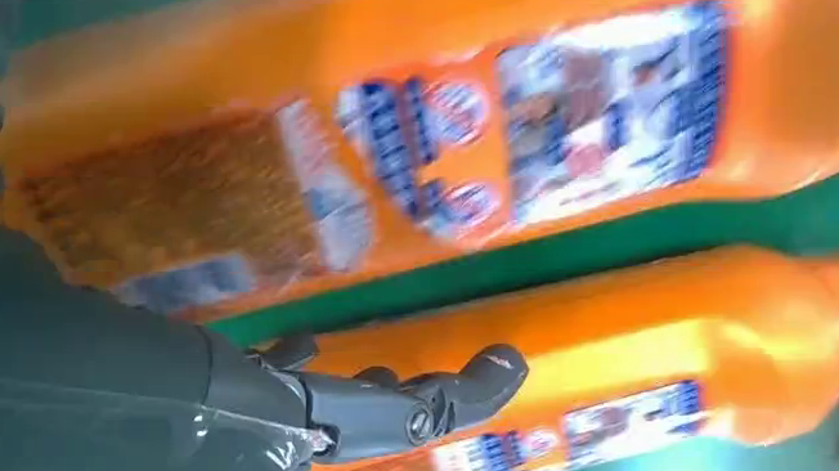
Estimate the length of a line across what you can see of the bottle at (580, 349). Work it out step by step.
Real size ≈ 7.1 cm
Endpoints: (567, 283), (602, 460)
Size in pixels = √((602 − 567)² + (460 − 283)²) = 180 px
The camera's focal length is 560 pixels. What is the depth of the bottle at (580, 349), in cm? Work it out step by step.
Distance from the camera = focal length × real size ÷ size in pixels = 560 × 7.1 ÷ 180 = 22.1 cm
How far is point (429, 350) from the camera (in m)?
0.207
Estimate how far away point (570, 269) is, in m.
0.245
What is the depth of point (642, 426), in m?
0.212
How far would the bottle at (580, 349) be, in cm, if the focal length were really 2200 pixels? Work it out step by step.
Distance from the camera = focal length × real size ÷ size in pixels = 2200 × 7.1 ÷ 180 = 86.8 cm
